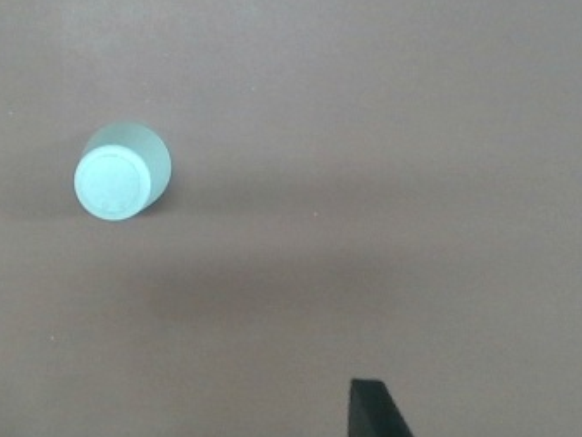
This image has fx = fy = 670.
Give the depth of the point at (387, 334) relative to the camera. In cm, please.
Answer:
61.4
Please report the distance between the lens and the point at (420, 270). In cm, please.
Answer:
60.3
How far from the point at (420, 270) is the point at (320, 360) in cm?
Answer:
11.8
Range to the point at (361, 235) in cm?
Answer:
59.1
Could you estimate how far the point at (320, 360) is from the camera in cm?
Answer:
61.3
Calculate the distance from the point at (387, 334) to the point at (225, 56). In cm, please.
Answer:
28.0
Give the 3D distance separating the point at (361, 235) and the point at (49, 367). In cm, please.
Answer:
30.0
